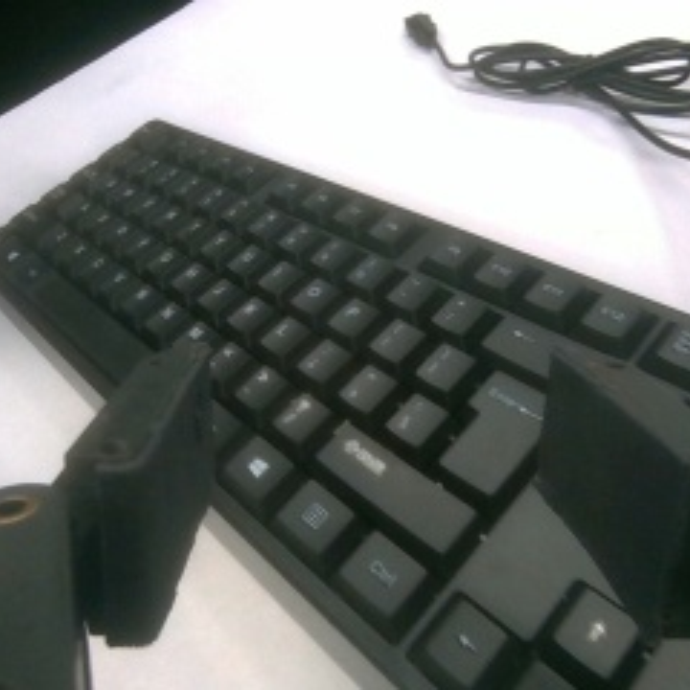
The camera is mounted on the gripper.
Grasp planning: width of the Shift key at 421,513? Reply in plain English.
The physical width of the Shift key at 421,513 comes out to 1.6 centimetres.
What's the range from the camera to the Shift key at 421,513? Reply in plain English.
The Shift key at 421,513 has a depth from the camera of 15.3 centimetres.
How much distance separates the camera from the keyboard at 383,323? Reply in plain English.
Looking through the camera, the keyboard at 383,323 is about 20.2 centimetres away.
